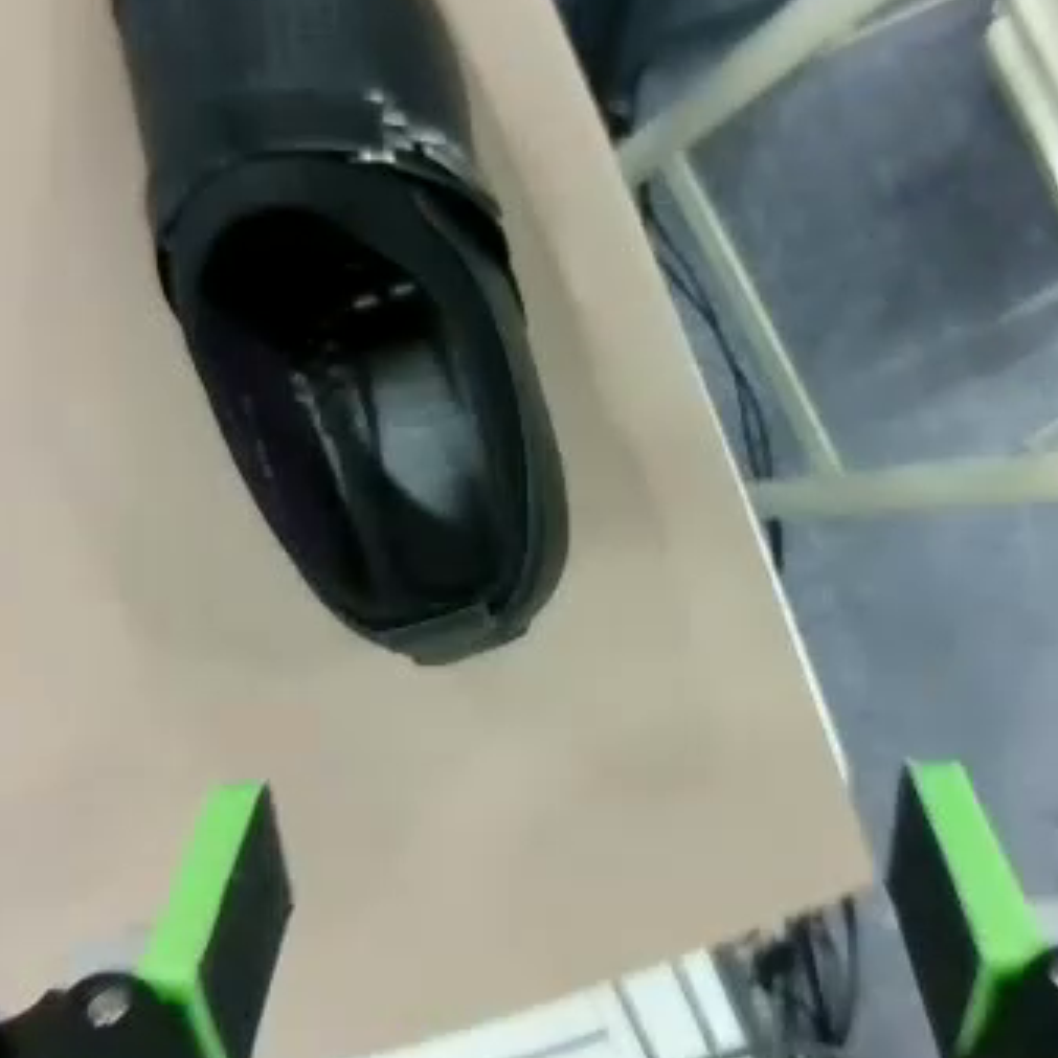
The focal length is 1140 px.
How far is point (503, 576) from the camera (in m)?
0.262
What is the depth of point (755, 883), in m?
0.361
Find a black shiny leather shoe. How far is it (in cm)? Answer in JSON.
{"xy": [428, 450], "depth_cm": 30.9}
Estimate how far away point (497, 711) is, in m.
0.352
